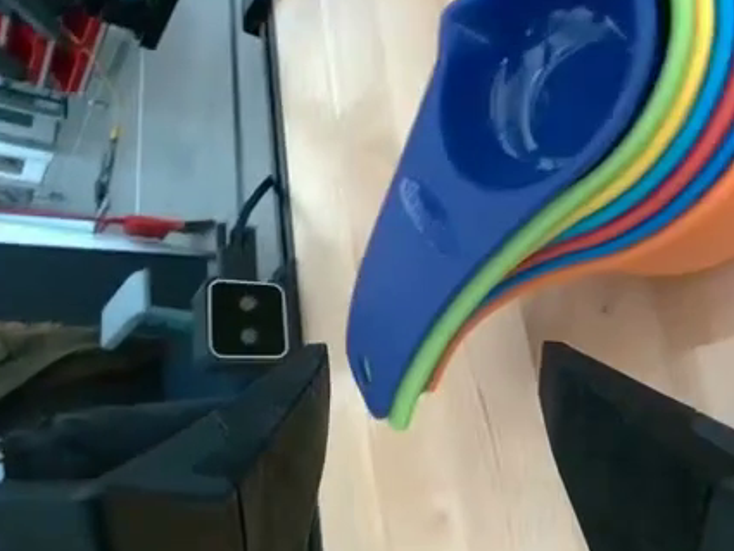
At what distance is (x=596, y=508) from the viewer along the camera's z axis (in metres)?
0.084

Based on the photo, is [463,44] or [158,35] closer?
[463,44]

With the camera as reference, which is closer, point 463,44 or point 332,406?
point 463,44

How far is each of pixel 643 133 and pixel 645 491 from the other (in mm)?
59

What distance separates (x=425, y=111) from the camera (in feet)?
0.440

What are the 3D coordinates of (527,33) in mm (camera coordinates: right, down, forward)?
(36, -54, 123)

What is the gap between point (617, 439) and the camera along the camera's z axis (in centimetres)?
7.8

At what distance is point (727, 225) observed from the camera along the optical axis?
0.110 metres

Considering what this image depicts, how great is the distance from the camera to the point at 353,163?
292 millimetres

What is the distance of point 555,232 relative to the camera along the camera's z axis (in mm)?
110

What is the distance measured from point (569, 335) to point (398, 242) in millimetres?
73

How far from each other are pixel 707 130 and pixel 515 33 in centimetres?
4.9

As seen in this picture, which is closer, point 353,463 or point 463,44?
point 463,44

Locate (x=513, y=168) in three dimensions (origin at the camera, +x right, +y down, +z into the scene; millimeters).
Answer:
(31, -23, 119)

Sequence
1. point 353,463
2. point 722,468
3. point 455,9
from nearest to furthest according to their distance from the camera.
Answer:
point 722,468 < point 455,9 < point 353,463

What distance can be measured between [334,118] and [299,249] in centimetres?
7.8

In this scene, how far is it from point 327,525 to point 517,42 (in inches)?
9.42

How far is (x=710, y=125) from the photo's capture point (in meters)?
0.094

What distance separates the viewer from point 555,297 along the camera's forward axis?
0.603 ft

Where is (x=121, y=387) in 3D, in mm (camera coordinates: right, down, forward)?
(-561, 257, 1300)

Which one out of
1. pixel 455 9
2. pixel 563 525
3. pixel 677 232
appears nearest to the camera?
pixel 677 232

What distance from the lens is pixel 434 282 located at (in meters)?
0.129

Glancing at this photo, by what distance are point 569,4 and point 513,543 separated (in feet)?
0.538
